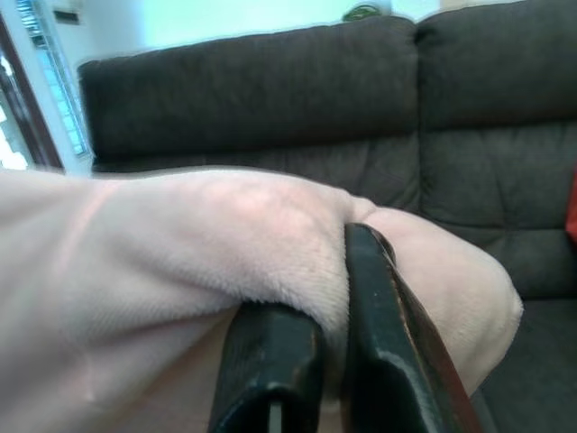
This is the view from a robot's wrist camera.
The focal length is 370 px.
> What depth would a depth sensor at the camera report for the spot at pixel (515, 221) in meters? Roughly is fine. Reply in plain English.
About 0.64 meters from the camera.
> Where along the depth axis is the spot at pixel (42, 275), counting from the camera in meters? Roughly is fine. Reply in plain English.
0.08 meters from the camera.
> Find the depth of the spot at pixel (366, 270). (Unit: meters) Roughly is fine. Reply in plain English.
That's 0.07 meters.
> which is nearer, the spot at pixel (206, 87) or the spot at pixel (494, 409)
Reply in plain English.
Looks like the spot at pixel (494, 409).
